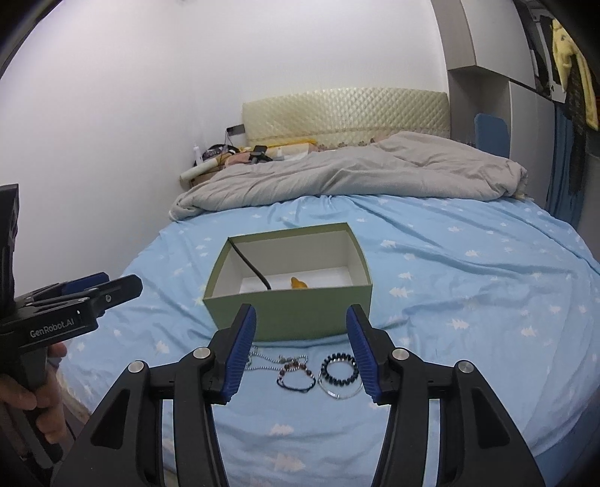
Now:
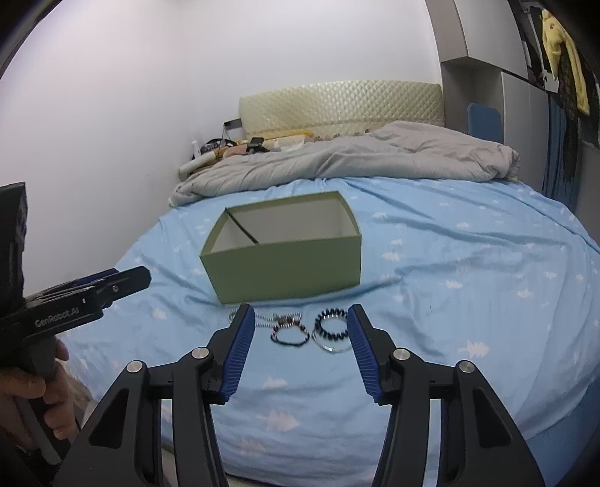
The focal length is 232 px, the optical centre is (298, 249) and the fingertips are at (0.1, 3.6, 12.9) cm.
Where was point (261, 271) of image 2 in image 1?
[267, 315]
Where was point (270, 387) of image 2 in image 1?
[277, 433]
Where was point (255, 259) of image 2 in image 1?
[261, 302]
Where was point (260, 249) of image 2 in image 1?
[267, 294]
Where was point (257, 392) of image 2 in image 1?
[265, 438]
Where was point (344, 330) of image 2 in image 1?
[350, 376]
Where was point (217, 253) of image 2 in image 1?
[220, 297]
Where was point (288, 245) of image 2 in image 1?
[295, 292]
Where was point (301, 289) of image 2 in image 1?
[307, 331]
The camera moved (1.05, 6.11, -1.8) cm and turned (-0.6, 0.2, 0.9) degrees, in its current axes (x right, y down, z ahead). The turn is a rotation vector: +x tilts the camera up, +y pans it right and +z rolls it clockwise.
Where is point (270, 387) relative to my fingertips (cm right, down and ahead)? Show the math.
Match in image 1: (277, 433)
Lens distortion: too large to triangulate
Estimated depth ≈ 23.8 cm
Right of the camera ≈ -3.4 cm
Down from the camera ≈ 16.3 cm
From the fingertips = (right, down, depth) - fingertips = (-3.4, 16.3, 23.8) - (0.1, 3.6, 12.9) = (-3.5, 12.7, 10.9) cm
If I closed now, would that point be between the fingertips? no
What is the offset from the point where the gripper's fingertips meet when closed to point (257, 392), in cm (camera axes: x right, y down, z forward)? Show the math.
Match in image 1: (265, 438)
Lens distortion: too large to triangulate
Estimated depth ≈ 23.5 cm
Right of the camera ≈ -4.8 cm
Down from the camera ≈ 17.0 cm
From the fingertips = (right, down, depth) - fingertips = (-4.8, 17.0, 23.5) - (0.1, 3.6, 12.9) = (-4.9, 13.4, 10.6) cm
If I closed now, would that point be between the fingertips? no
